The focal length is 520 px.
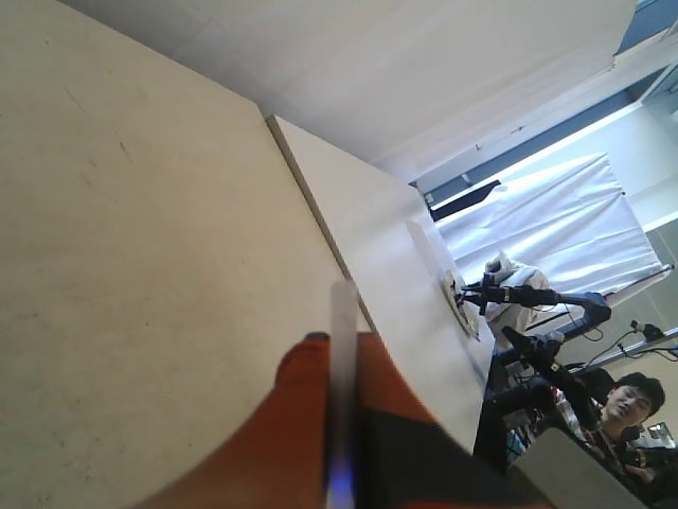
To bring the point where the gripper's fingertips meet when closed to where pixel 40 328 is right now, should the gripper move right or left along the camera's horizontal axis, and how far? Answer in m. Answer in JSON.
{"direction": "left", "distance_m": 0.192}

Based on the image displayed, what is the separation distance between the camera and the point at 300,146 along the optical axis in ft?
3.408

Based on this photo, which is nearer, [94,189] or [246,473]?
[246,473]

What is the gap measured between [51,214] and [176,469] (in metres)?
0.208

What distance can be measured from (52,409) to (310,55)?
808mm

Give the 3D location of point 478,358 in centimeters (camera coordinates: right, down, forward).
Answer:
(43.0, 39.0, 159.7)

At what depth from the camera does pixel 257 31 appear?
0.863 m

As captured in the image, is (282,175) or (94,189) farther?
(282,175)

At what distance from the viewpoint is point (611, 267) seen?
272.5 cm

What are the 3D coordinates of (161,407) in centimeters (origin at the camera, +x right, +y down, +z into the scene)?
(-13.2, 13.3, 39.6)

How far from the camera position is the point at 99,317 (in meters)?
0.385

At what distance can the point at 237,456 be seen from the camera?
0.069 metres

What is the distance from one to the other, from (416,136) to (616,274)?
5.537ft

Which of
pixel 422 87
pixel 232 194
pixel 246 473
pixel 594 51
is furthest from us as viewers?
pixel 594 51

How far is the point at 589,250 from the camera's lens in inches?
110.32

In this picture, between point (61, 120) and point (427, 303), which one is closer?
point (61, 120)

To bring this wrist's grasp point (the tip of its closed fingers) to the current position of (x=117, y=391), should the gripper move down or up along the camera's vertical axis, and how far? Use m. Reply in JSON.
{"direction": "down", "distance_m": 0.080}

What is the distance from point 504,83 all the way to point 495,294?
0.708 metres

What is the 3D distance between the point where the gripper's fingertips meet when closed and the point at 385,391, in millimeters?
32

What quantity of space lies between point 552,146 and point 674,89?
2.754 ft

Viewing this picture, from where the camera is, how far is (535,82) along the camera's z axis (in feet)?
5.519

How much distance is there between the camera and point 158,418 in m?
0.387

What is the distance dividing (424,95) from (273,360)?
100.1 centimetres

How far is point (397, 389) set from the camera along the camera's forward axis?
0.090 m

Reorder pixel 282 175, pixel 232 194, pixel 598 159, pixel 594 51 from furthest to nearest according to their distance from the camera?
pixel 598 159 → pixel 594 51 → pixel 282 175 → pixel 232 194

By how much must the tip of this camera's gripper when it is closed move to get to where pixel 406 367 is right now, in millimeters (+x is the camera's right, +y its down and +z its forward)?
(122, 212, 816)

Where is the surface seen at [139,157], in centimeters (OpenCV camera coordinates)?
(-20.4, -7.6, 54.0)
